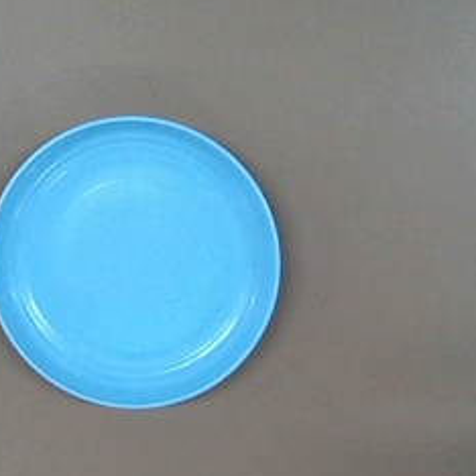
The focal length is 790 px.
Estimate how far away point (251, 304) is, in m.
0.55
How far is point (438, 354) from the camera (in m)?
0.56
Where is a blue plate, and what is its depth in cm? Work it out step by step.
Position in the image: (135, 265)
Edge pixels: (30, 159), (237, 366)
Size in pixels = sqrt((237 - 30)**2 + (366 - 159)**2) = 293 px
Real size ~ 20.0 cm
Distance from the camera = focal length * real size / size in pixels = 790 * 20.0 / 293 = 53.9 cm
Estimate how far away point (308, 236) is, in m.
0.55
